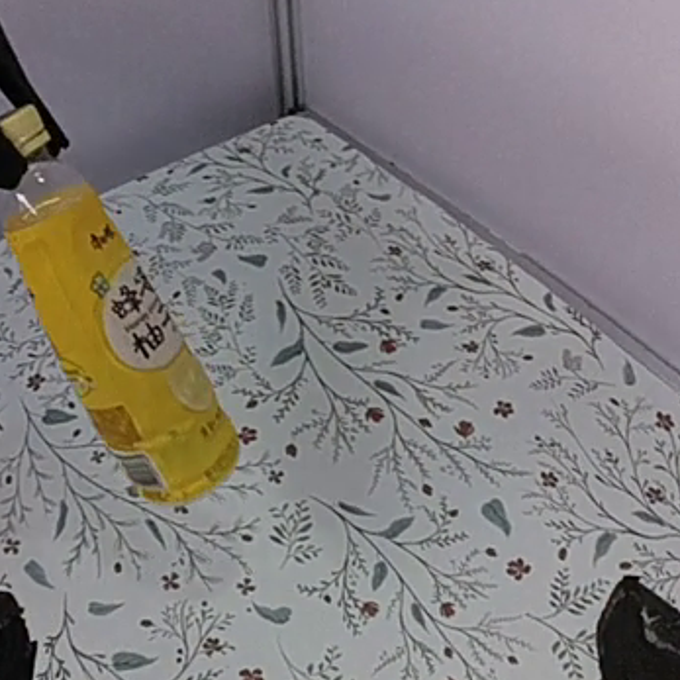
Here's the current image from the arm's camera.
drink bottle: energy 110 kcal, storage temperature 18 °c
Give me the side offset to the yellow cap located at 26,134, measured from the fingertips. Roughly is fine.
Answer: Left 12 cm
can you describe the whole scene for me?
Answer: a bottle of yellow drink is tilted over a white surface covered in a leafy, floral pattern, with a dark gripper at its cap. plain pale purplish-grey walls meet in a corner behind it. more dark gripper parts poke in at the bottom corners.
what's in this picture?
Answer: a tilted bottle of yellow drink with its cap by a dark gripper, above a floral-patterned surface in a walled corner.
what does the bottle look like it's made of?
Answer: it looks like clear plastic.
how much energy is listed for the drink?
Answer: 110 kcal
How far up or down in the gripper frame must the TCP shift to be aligned with the yellow cap located at 26,134? Roughly is fine.
Answer: Up 4 cm
